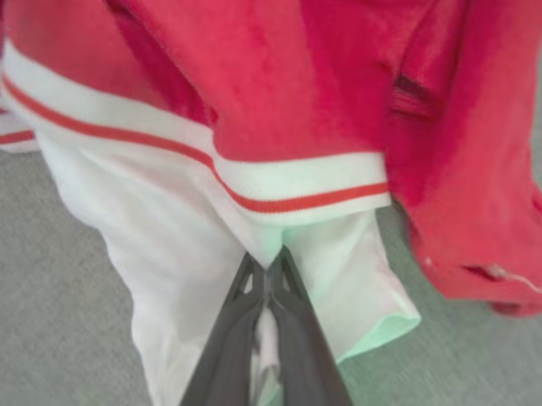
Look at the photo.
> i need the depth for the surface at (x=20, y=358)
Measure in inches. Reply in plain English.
Approximately 4.4 inches.
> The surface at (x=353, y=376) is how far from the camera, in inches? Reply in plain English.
The depth is 5.0 inches.
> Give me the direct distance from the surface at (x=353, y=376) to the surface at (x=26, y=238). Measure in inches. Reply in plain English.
Around 5.8 inches.
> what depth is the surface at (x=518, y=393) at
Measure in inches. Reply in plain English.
The camera is 5.5 inches from the surface at (x=518, y=393).
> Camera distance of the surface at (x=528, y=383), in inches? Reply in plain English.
Roughly 5.6 inches.
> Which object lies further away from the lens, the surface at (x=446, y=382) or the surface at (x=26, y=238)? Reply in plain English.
I think the surface at (x=446, y=382).
